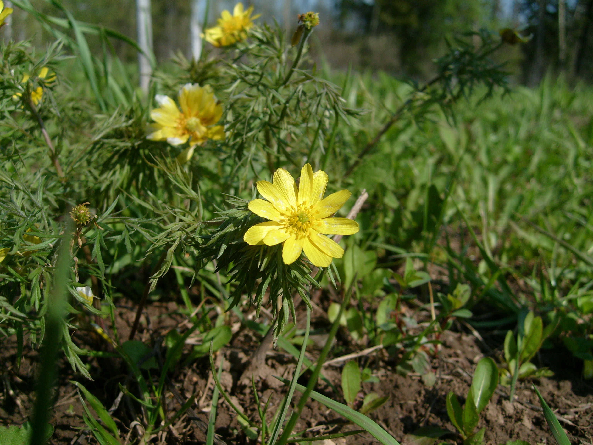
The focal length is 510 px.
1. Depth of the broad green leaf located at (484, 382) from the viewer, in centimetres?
28.2 cm.
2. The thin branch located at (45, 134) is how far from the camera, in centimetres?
29.3 cm.
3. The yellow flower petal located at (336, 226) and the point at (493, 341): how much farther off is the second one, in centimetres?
10.6 cm.
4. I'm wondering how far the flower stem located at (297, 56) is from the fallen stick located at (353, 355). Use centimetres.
18.1 cm.
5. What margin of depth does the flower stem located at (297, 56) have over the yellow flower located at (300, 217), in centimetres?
5.3 cm.
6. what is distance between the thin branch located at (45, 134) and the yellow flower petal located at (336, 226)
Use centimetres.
17.9 cm.
